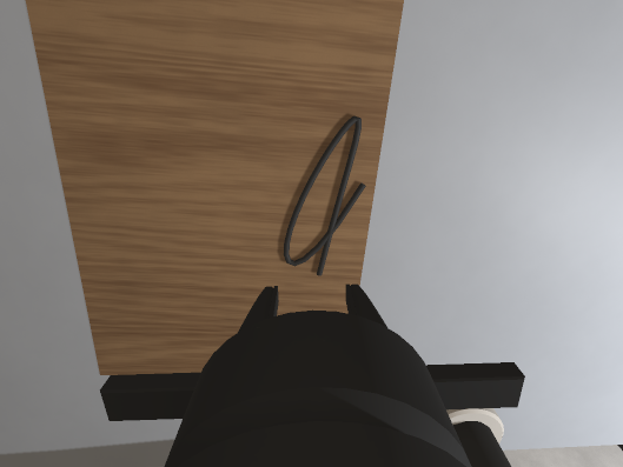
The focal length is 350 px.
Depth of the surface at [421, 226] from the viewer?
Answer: 30.7 cm.
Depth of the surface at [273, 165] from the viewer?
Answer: 28.0 cm.
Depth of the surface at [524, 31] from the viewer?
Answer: 24.8 cm.
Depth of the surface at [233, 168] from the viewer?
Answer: 27.9 cm.
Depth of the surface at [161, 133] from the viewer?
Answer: 26.6 cm.
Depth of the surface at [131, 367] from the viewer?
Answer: 35.6 cm.
